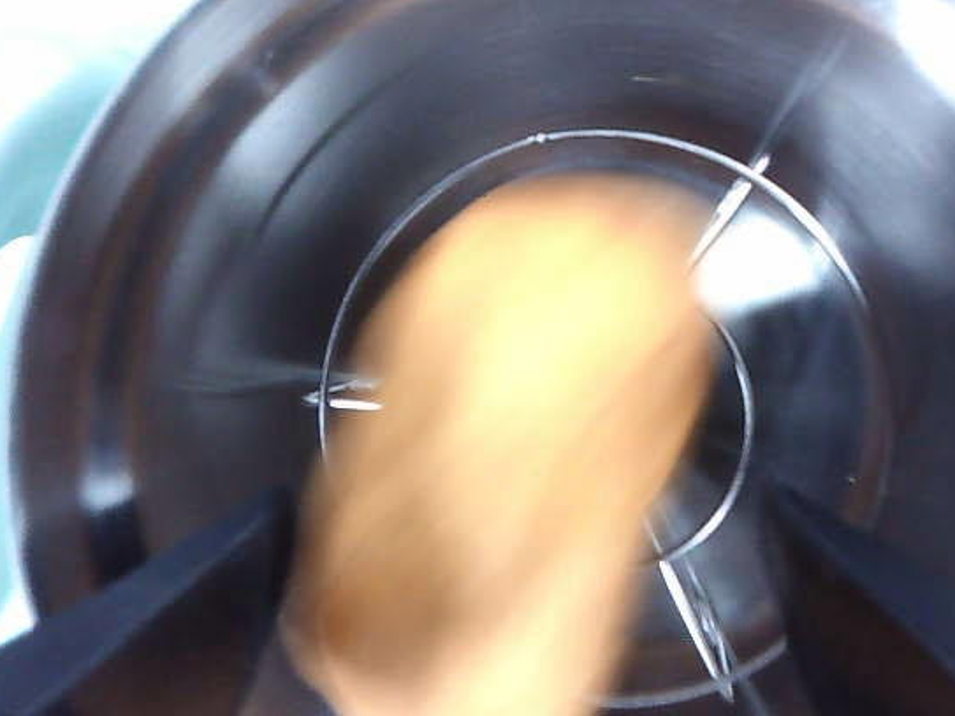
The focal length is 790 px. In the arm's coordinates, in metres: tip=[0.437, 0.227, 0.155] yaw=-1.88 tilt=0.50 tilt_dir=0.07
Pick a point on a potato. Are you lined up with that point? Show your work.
Potato: at (503, 470)
Going straight down, the gripper lands at: (532, 510)
Offset right in the image ≈ -0.001 m
Offset up in the image ≈ 0.007 m
Image right, in the arm's axes = (cos(yaw), sin(yaw)) = (cos(-1.88), sin(-1.88)) = (-0.304, -0.953)
Image up, in the arm's axes = (-sin(yaw), cos(yaw)) = (0.953, -0.304)
Move = offset right × image right + offset up × image up = -0.001 × (-0.304, -0.953) + 0.007 × (0.953, -0.304) = (0.007, -0.001) m
Goal = tip + move = (0.437, 0.227) + (0.007, -0.001) = (0.444, 0.226) m
Length of the move = √(0.007² + (-0.001)²) = 0.007 m
Lined up (within 0.02 m)? 0.007 < 0.02, so yes
